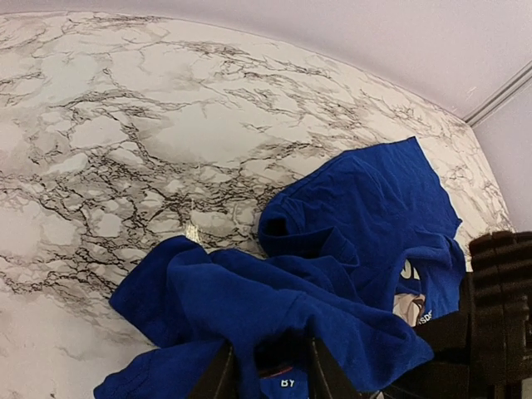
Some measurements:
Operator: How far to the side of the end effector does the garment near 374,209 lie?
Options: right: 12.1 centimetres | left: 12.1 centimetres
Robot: right: 12.1 centimetres
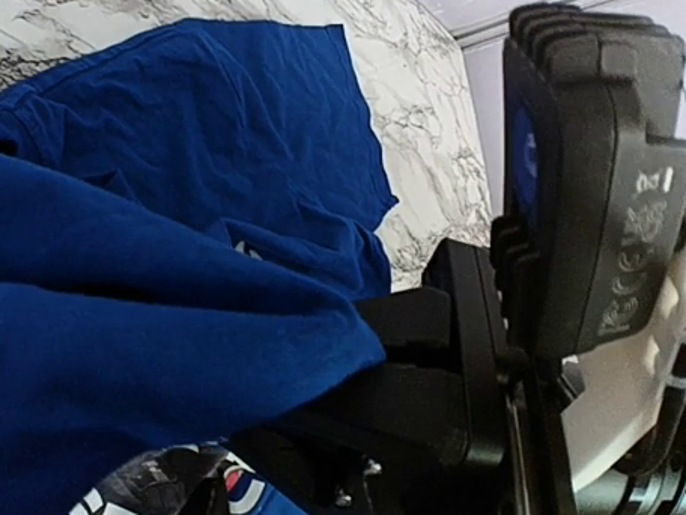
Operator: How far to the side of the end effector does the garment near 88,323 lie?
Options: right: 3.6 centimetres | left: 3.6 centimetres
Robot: left: 3.6 centimetres
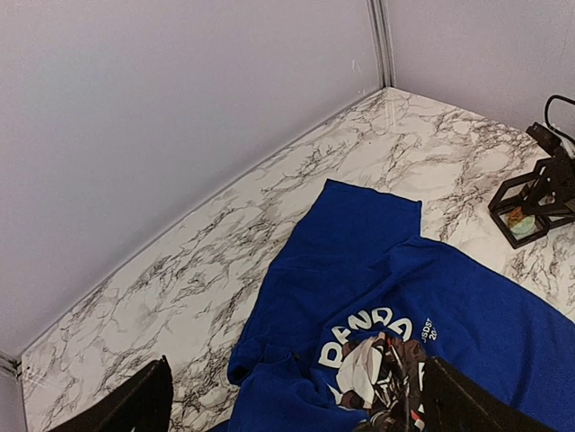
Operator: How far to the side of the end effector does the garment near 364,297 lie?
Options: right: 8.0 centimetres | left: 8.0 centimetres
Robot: right: 8.0 centimetres
